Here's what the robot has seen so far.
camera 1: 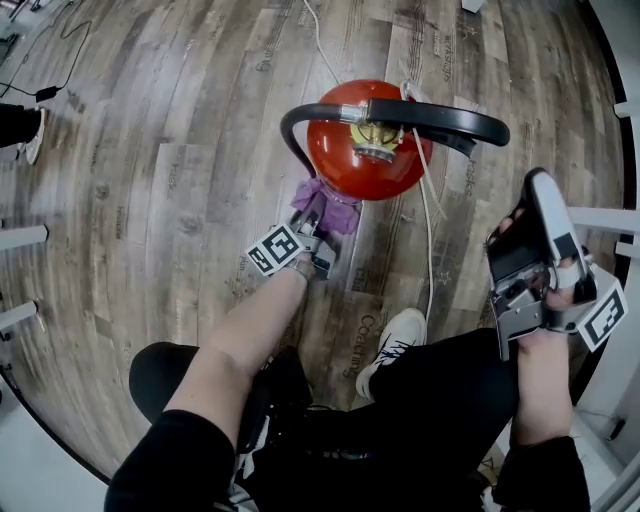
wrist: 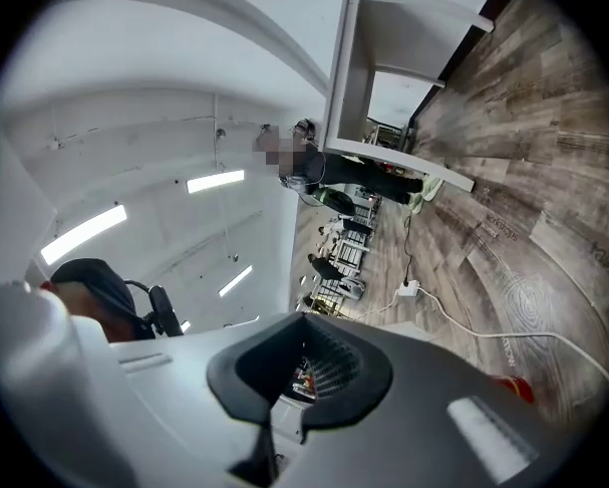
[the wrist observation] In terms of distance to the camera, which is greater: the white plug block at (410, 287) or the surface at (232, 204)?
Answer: The surface at (232, 204)
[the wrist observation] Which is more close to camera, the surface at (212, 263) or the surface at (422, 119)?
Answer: The surface at (422, 119)
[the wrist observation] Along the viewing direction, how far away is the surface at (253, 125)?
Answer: 8.5 ft
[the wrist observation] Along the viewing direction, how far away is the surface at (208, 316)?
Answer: 13.4 ft
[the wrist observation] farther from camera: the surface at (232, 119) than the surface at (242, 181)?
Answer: No
